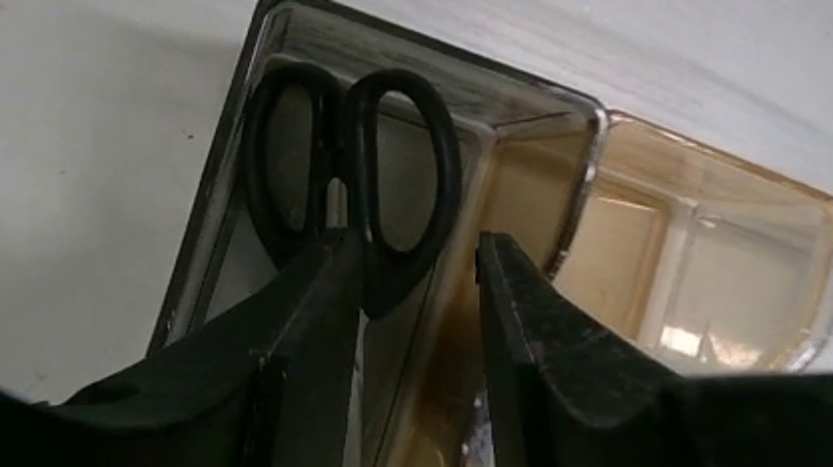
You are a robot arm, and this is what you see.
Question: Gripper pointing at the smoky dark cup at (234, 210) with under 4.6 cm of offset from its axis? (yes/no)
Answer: No

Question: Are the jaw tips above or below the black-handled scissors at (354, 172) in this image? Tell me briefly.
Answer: The jaw tips appear below the black-handled scissors at (354, 172) in the image.

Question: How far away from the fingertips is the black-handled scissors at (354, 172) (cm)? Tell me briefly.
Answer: About 4.2 cm straight-line.

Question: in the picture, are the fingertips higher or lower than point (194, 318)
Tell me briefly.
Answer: In the picture, the fingertips appear higher than point (194, 318).

